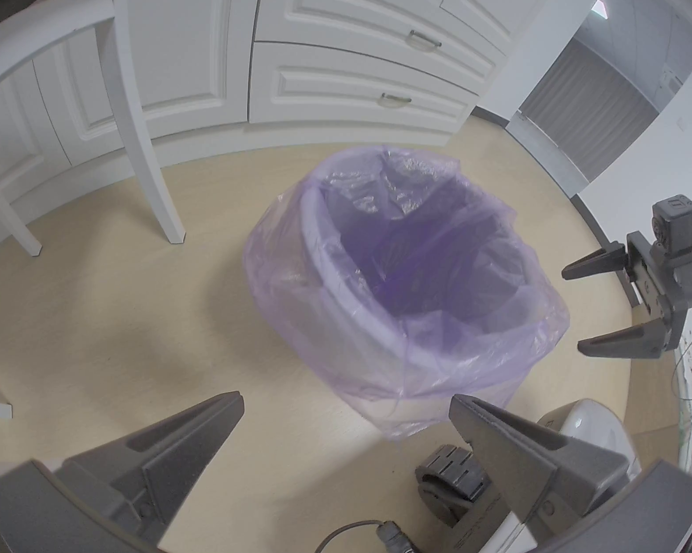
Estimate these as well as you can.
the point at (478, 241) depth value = 22 cm
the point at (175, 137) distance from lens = 37 cm
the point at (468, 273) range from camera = 22 cm
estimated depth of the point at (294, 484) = 23 cm
